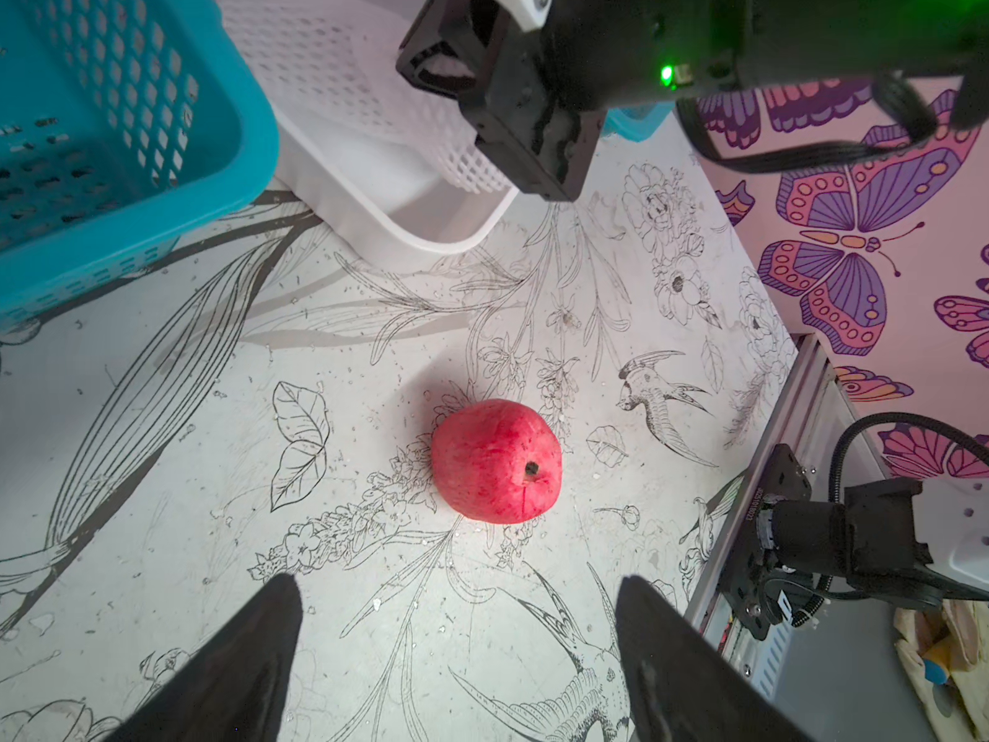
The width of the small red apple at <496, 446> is 3.0 inches.
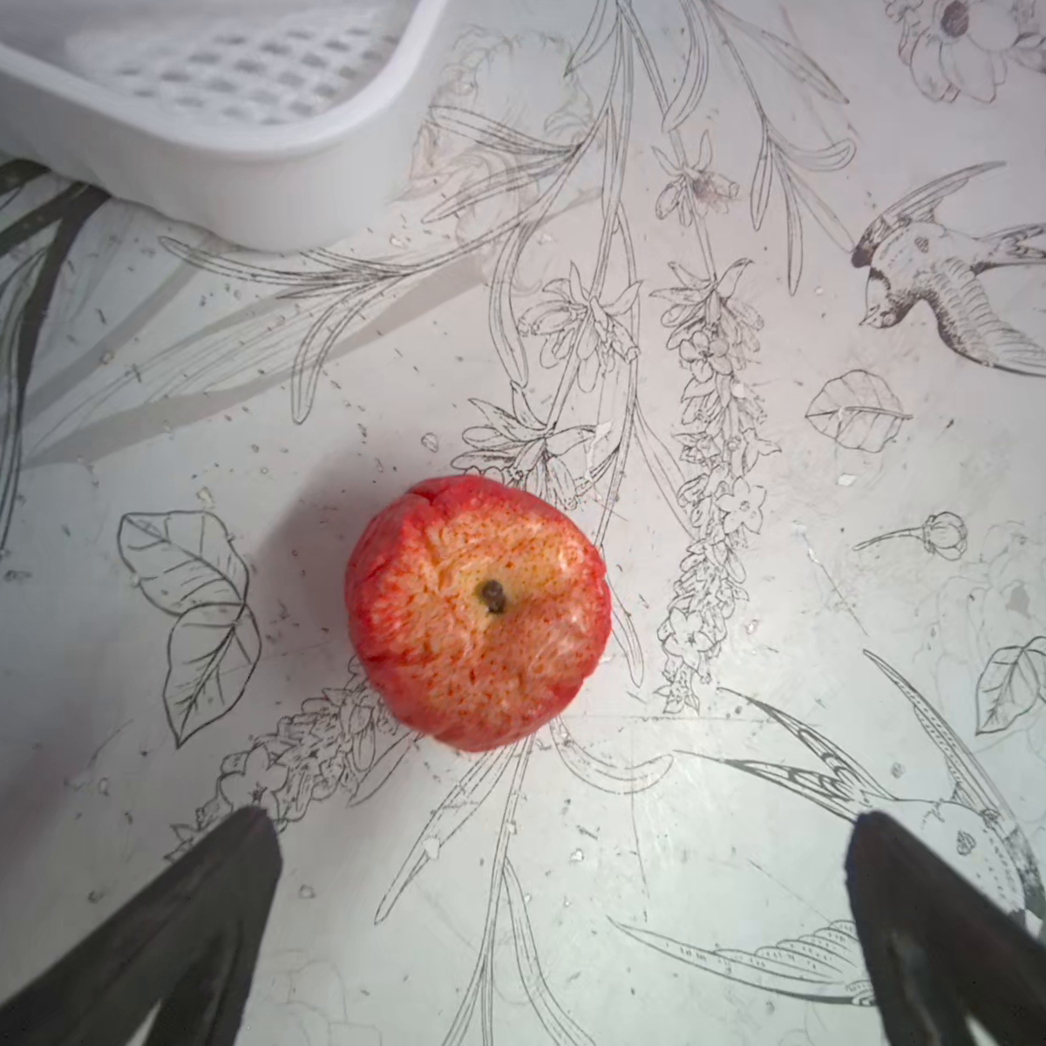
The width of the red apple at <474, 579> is 2.3 inches.
